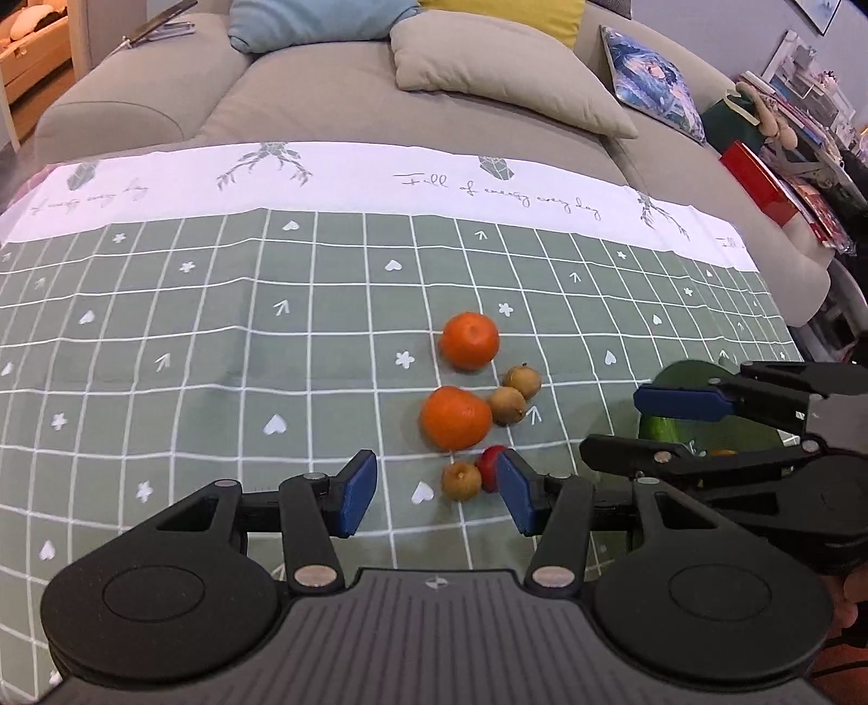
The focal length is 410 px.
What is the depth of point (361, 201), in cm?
38.4
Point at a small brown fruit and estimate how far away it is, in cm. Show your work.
Pixel: (522, 378)
Endpoints: (509, 370), (538, 390)
Apparent span = √((538 − 509)² + (390 − 370)²) = 35 px
Real span ≈ 2.7 cm
Distance from the camera = focal length × real span ÷ apparent span = 410 × 2.7 ÷ 35 = 31.6 cm
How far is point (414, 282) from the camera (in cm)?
34.0
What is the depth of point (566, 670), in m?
0.038
